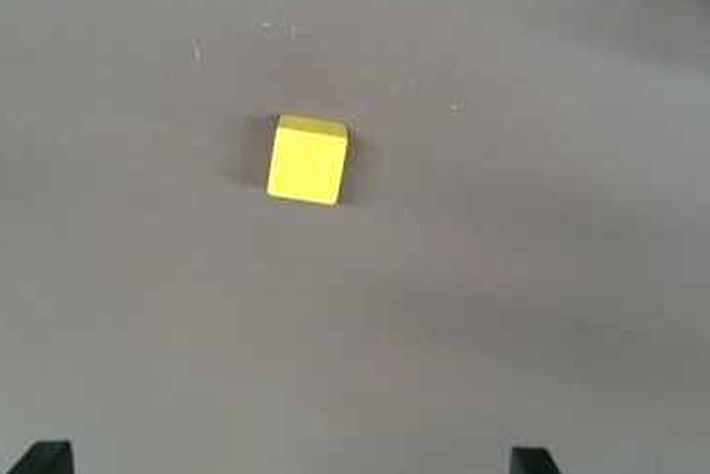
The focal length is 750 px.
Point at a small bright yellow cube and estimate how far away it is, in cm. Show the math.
Pixel: (311, 144)
Edge pixels: (274, 154), (342, 165)
Apparent span = √((342 - 274)² + (165 - 154)²) = 69 px
Real span ≈ 4.8 cm
Distance from the camera = focal length · real span / apparent span = 750 · 4.8 / 69 = 52.2 cm
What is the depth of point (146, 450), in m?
0.644
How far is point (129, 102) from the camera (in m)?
0.551
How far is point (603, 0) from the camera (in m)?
0.534
